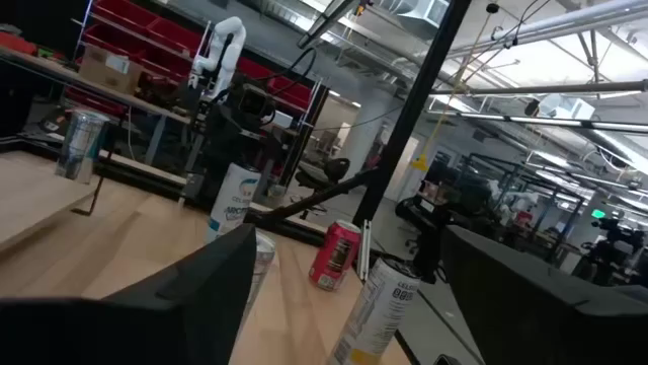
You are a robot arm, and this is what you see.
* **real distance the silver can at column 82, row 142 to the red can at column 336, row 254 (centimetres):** 47.7
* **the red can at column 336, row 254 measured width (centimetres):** 6.2
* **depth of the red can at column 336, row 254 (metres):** 0.596
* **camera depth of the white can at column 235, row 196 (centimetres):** 54.9
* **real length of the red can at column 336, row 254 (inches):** 5.2
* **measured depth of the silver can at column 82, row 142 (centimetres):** 54.9
